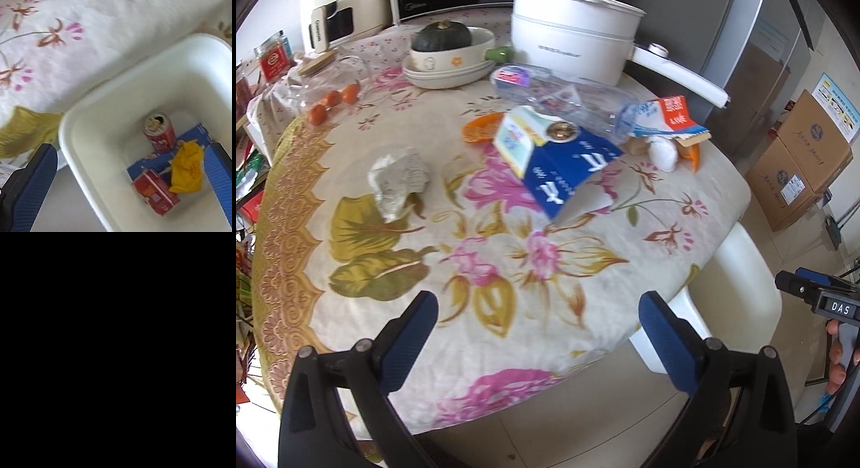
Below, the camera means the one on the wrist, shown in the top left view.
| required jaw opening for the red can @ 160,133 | 0.047m |
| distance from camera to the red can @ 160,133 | 0.378m |
